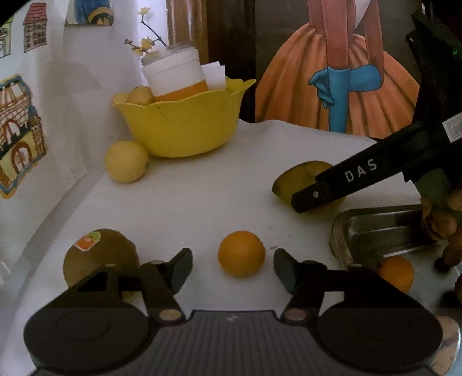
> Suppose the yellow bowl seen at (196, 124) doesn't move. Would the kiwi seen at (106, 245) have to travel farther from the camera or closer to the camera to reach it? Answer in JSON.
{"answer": "farther"}
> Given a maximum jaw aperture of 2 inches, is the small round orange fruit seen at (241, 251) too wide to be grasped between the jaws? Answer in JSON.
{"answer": false}
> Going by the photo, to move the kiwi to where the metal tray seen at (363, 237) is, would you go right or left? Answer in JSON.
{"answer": "right"}
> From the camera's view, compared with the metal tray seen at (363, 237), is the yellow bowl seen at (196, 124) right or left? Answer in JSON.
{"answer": "left"}
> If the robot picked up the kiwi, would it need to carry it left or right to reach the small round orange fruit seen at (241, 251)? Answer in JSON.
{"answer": "right"}
